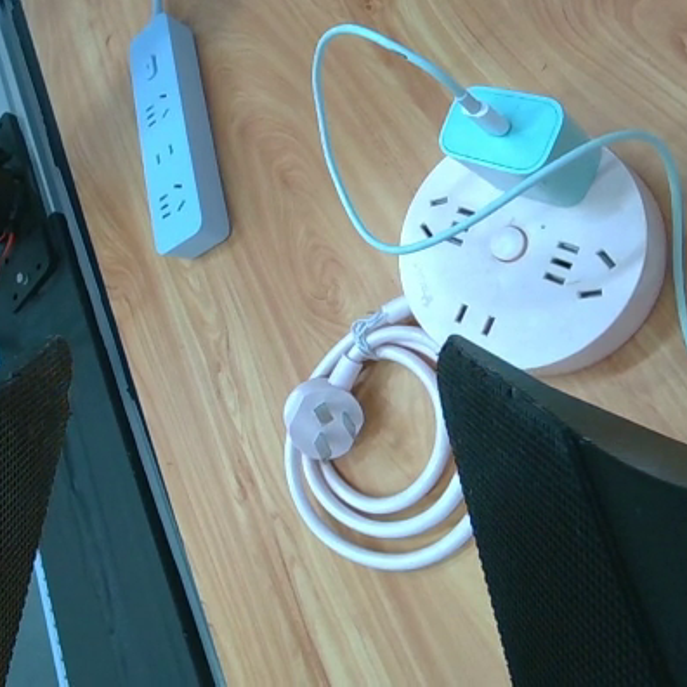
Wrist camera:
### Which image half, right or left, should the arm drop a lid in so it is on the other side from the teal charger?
left

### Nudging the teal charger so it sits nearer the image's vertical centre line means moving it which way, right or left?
left

